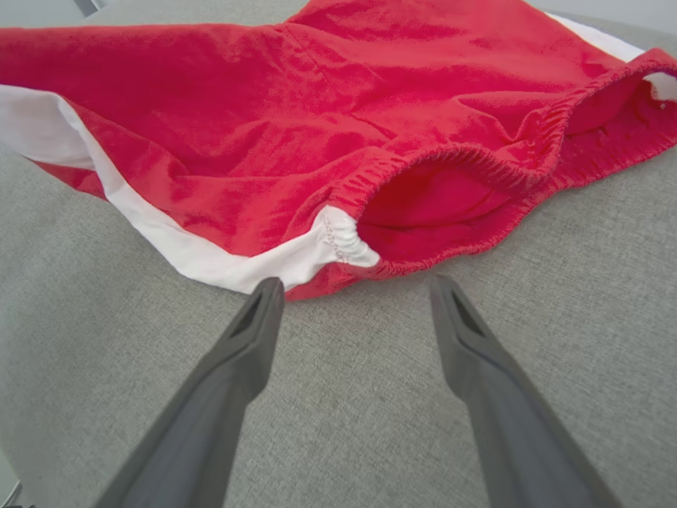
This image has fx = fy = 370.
Q: Tell me which of point x=289, y=380 and point x=179, y=316 sits nearer to the lens. Return JSON.
A: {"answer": "point x=289, y=380"}
Q: Is point x=157, y=38 or is point x=450, y=188 the farther one from the camera? Return JSON.
A: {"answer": "point x=157, y=38"}
Q: What depth does the camera see point x=484, y=425 at (m)? Return JSON.
A: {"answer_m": 0.071}
Q: I want to know how far point x=179, y=316 is from point x=484, y=425. Answer in m. Return JSON.
A: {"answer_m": 0.162}
Q: I want to know how far point x=450, y=188 is from point x=450, y=161. Answer in m. Return JSON.
A: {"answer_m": 0.015}
Q: In three-dimensional space, how far apart are point x=157, y=38 and point x=289, y=380 (m)? Return JSON.
A: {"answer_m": 0.192}
Q: If I'm looking through this camera, how far away is point x=374, y=338 (m)? Return JSON.
A: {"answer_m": 0.160}
Q: Please report the distance between the lens and point x=450, y=161. Answer in m. Return JSON.
A: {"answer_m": 0.142}
